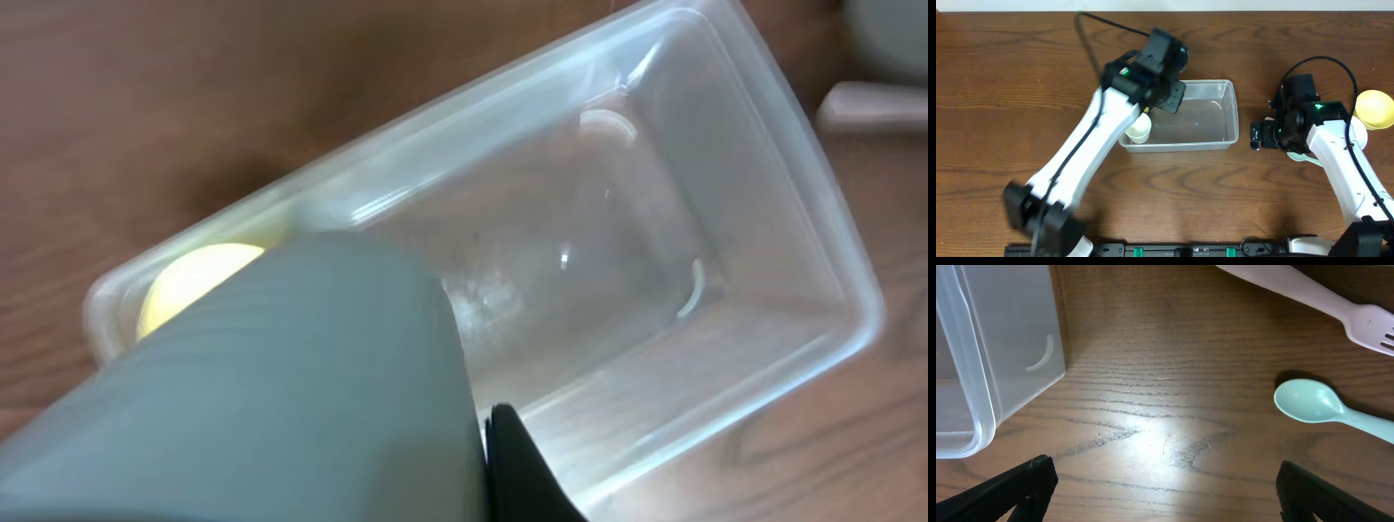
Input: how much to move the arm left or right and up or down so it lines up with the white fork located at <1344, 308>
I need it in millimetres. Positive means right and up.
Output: (+121, +59)
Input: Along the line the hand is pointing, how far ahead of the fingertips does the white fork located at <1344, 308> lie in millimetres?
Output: 93
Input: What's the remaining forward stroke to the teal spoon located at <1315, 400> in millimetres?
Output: 87
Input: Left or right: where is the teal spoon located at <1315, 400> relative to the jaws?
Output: right
